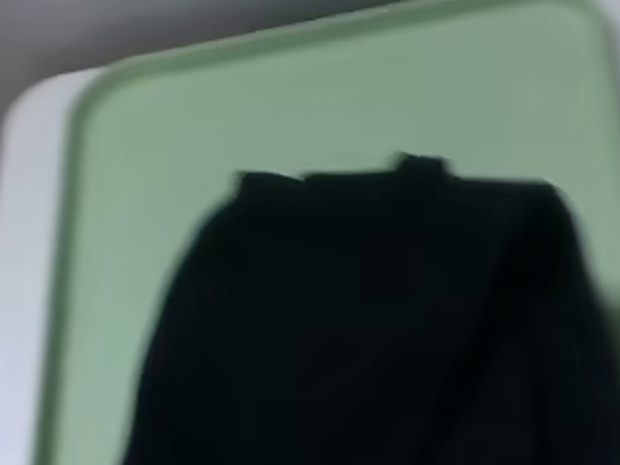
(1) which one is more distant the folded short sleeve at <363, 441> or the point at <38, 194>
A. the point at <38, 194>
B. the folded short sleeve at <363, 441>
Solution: A
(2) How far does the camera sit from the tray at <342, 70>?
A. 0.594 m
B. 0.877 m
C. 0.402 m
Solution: A
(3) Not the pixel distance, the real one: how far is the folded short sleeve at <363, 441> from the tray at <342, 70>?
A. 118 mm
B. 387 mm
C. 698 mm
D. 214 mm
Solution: D
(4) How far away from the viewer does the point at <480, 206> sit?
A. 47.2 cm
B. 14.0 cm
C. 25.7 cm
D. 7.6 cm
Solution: A
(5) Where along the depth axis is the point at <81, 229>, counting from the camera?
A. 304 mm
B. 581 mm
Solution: B
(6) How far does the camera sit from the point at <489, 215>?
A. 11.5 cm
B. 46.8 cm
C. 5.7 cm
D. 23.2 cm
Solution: B
